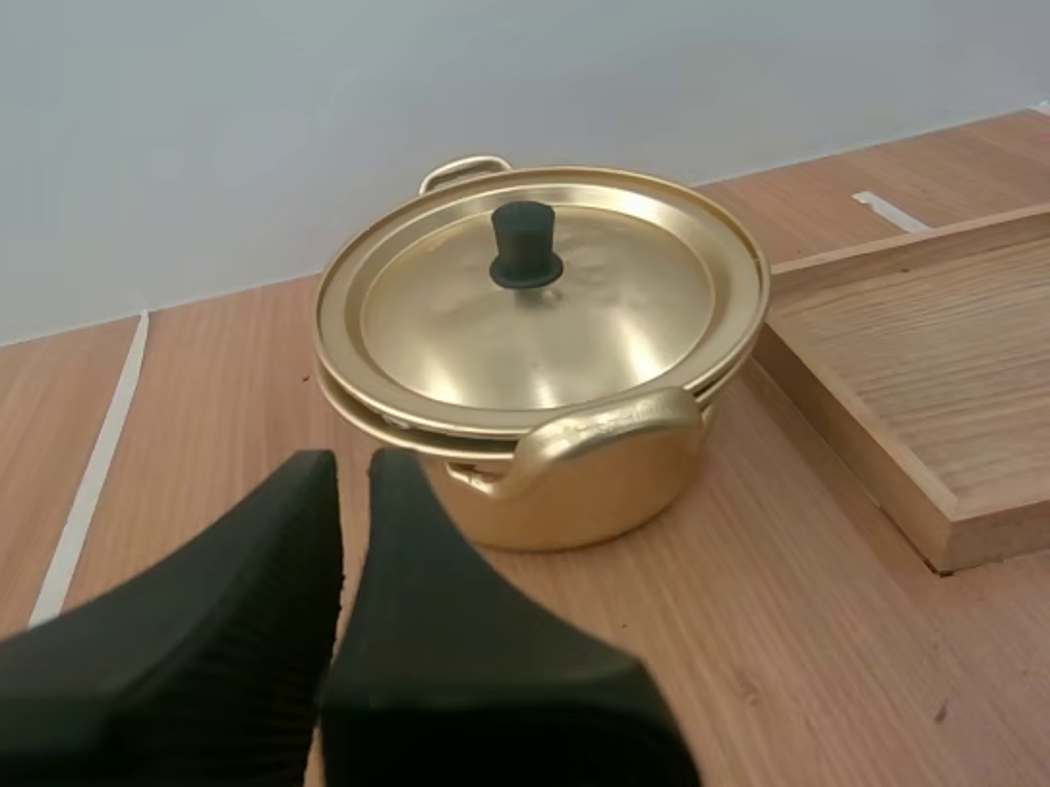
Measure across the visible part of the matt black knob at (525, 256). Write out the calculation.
Real span ≈ 3.2 cm
Edges: (525, 202), (525, 289)
Span in pixels = 289 - 202 = 87 px
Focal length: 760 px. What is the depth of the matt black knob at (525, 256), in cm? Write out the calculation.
Depth = focal length × real span / span in pixels = 760 × 3.2 / 87 = 28.0 cm
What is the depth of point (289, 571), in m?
0.09
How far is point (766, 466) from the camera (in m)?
0.29
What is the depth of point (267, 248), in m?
0.49
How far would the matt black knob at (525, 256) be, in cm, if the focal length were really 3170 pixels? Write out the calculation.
Depth = focal length × real span / span in pixels = 3170 × 3.2 / 87 = 116.6 cm
